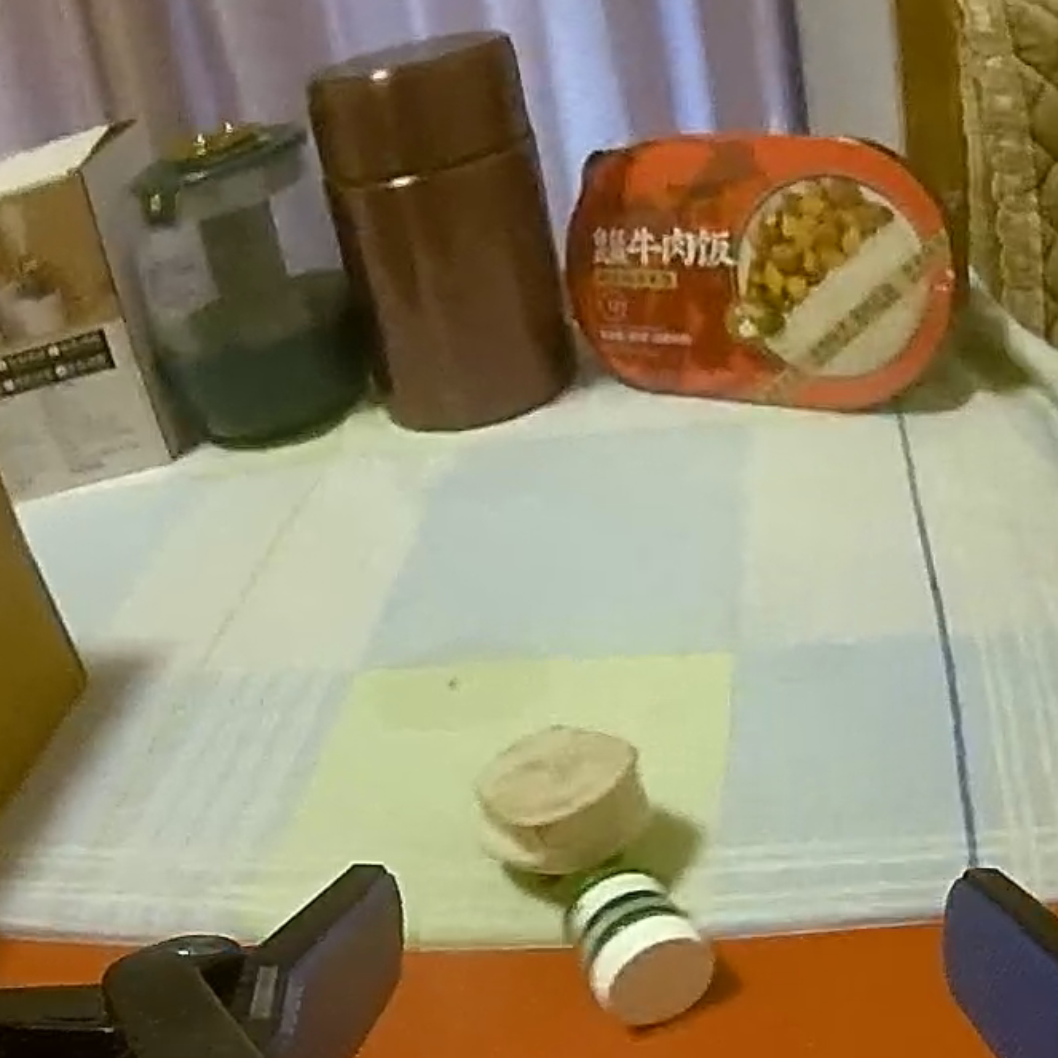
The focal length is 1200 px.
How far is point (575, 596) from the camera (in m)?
0.47
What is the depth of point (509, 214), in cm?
57.3
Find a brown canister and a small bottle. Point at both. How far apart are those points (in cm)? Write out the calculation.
Brown canister: at (422, 128), depth ≈ 53.7 cm
Small bottle: at (653, 964), depth ≈ 29.4 cm
Offset in the image plane ≈ 34.1 cm
Depth offset = 53.7 − 29.4 = 24.3 cm
Straight-line distance = √(offset in the image plane² + depth offset²) = √(34.1² + 24.3²) = 41.9 cm
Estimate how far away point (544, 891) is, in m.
0.35
